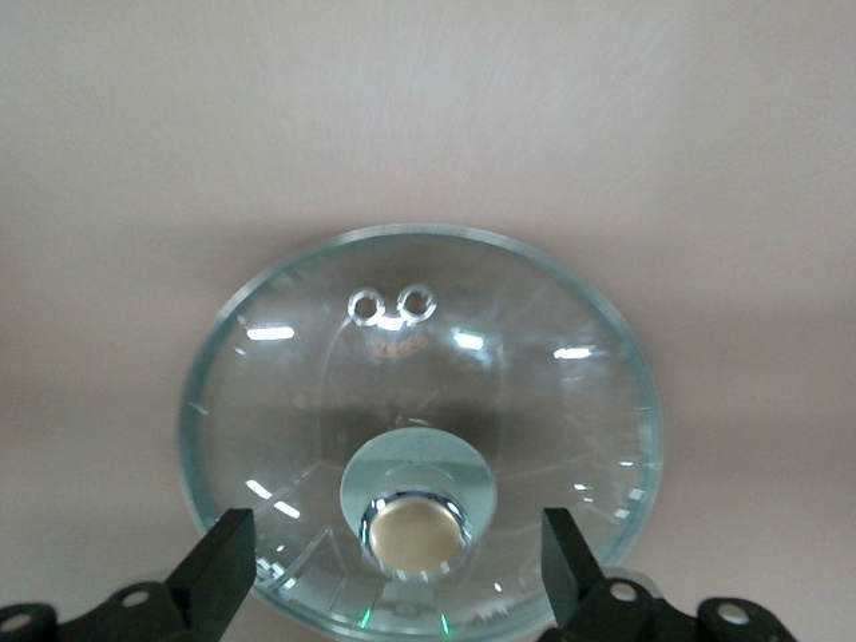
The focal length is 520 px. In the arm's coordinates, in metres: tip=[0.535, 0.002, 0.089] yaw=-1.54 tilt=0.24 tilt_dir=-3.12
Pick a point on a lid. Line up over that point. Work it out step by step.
Lid: pixel (415, 387)
Where the gripper would land: (411, 389)
Error right in the image ≈ 0.002 m
Error up in the image ≈ 0.002 m
Image right, in the arm's axes = (cos(yaw), sin(yaw)) = (cos(-1.54), sin(-1.54)) = (0.031, -1.000)
Image up, in the arm's axes = (-sin(yaw), cos(yaw)) = (1.000, 0.031)
Move = error right × image right + error up × image up = 0.002 × (0.031, -1.000) + 0.002 × (1.000, 0.031) = (0.002, -0.002) m
New position = tip + move = (0.535, 0.002) + (0.002, -0.002) = (0.537, 0.000) m
Distance to move = √(0.002² + (-0.002)²) = 0.003 m
Lined up before the move (within 0.02 m)? 0.003 < 0.02, so yes
